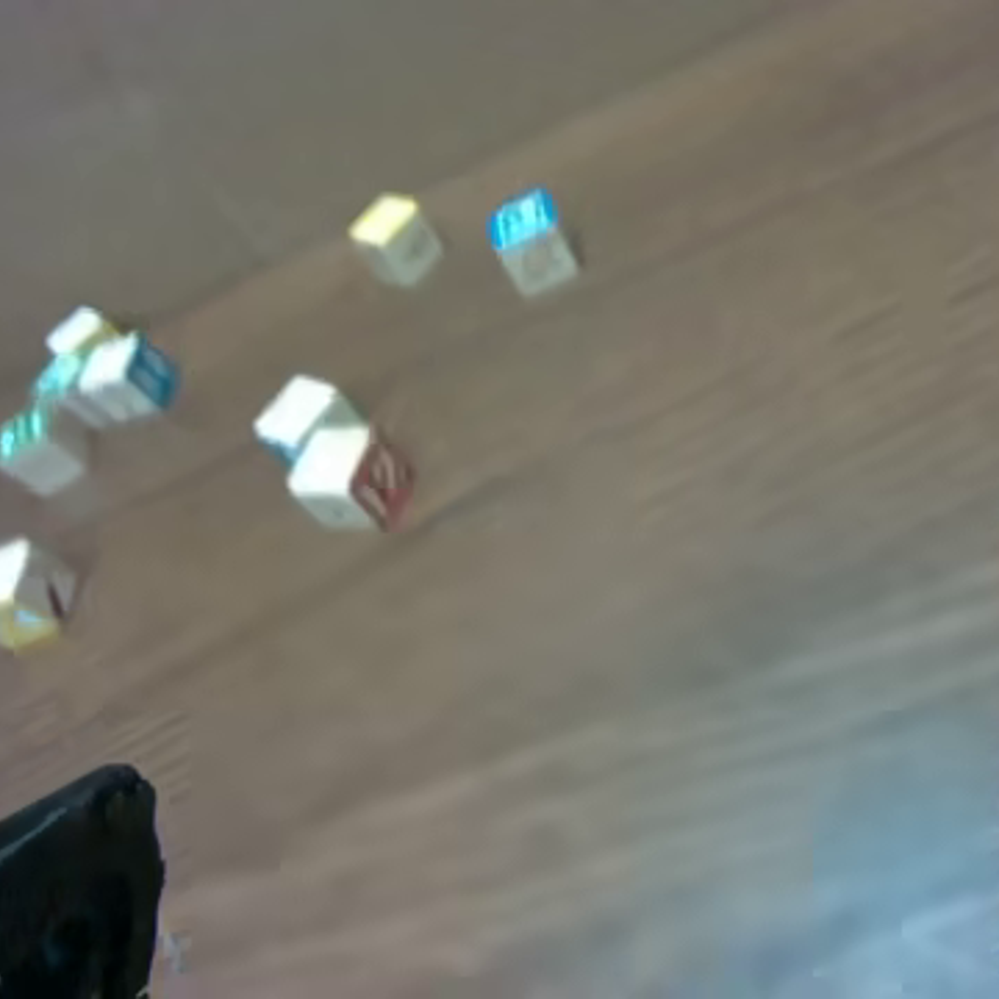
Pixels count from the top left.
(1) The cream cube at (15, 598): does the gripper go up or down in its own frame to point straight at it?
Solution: Down.
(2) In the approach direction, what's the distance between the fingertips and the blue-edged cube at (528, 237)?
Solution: ~0.338 m.
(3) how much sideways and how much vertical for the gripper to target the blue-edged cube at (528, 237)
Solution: Left: 0.046 m, up: 0.010 m.
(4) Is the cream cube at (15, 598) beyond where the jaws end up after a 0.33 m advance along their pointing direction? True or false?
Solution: False.
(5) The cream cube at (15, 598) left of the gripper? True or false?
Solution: True.
